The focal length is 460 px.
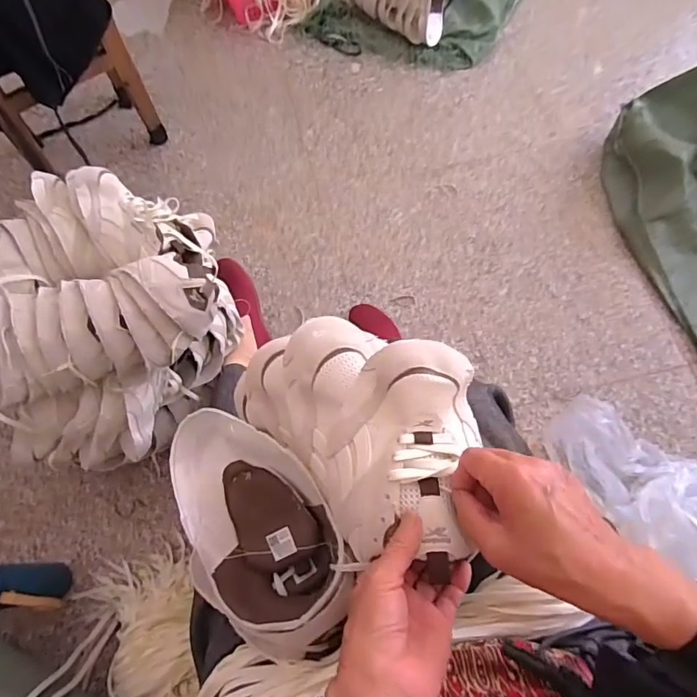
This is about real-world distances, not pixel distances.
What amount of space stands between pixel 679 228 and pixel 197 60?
4.141 feet

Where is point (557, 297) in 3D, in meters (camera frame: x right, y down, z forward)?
(0.438, -0.102, 1.015)

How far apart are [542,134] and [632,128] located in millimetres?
202

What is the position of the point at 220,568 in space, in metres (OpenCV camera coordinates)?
(-0.125, 0.214, 0.430)

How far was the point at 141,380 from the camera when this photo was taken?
2.166ft

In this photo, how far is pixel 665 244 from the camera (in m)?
1.025

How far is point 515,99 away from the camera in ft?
4.118

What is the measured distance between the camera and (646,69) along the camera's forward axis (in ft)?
4.286

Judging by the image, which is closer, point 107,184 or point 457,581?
point 457,581

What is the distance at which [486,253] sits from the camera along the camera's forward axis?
106.3 centimetres

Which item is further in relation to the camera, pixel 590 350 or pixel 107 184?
pixel 590 350

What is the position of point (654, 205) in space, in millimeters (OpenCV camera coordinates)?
(641, -297, 1035)

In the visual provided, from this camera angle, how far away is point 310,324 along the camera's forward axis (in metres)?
0.452

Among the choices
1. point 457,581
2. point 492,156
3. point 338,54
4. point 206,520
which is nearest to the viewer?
point 457,581

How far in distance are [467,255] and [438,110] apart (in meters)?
0.442

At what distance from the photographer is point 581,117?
122.4cm

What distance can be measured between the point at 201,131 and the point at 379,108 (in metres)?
0.463

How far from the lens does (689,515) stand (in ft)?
2.515

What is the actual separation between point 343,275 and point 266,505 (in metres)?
0.666

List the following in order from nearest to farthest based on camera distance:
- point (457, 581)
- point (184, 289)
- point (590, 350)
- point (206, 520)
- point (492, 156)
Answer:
point (457, 581), point (206, 520), point (184, 289), point (590, 350), point (492, 156)

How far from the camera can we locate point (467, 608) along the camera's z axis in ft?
1.306

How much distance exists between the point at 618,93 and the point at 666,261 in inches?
20.23
